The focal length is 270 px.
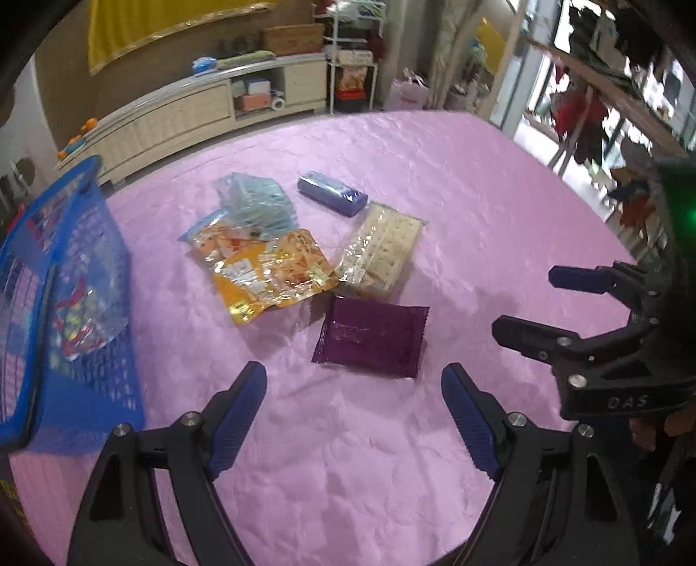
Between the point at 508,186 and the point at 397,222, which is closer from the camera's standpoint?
the point at 397,222

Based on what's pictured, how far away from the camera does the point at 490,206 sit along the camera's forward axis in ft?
1.008

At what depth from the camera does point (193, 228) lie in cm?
21.9

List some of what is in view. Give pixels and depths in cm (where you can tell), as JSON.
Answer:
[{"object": "purple packet", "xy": [372, 338], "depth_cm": 18.4}, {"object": "blue basket", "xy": [94, 392]}]

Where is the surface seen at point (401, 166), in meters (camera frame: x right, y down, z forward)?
(0.067, -0.172, 0.335)

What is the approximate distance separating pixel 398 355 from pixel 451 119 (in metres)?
0.548

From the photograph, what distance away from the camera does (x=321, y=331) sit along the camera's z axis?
19.1 centimetres

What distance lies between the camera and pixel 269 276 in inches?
7.69

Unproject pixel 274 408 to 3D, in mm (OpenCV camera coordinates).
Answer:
(-54, 80, 165)

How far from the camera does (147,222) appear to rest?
0.255 m

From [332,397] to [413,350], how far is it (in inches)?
2.61

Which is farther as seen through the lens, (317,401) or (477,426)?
(317,401)

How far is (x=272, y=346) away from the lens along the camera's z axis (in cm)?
19.0

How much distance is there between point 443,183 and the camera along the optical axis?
32.1 centimetres

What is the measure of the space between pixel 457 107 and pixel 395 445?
2.275 m

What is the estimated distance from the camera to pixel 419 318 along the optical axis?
0.618 ft

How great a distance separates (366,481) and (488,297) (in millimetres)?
189

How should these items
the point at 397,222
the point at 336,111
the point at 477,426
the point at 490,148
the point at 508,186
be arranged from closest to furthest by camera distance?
the point at 477,426, the point at 397,222, the point at 508,186, the point at 490,148, the point at 336,111
